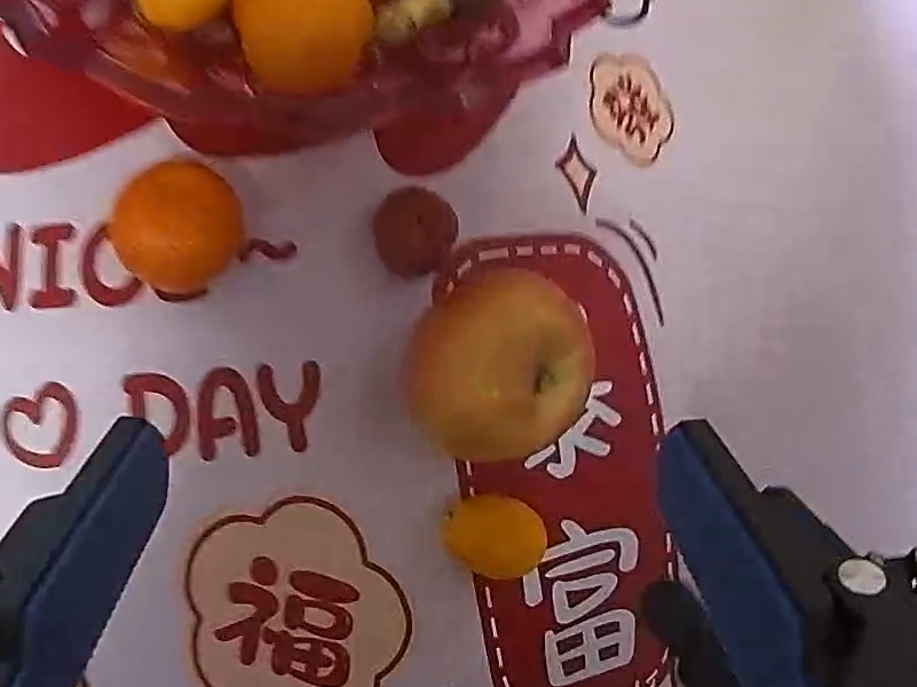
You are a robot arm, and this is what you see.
The distance from the camera to the large round orange near (175,222) is 21 centimetres.
The true width of the large round orange near (175,222) is 4 centimetres.
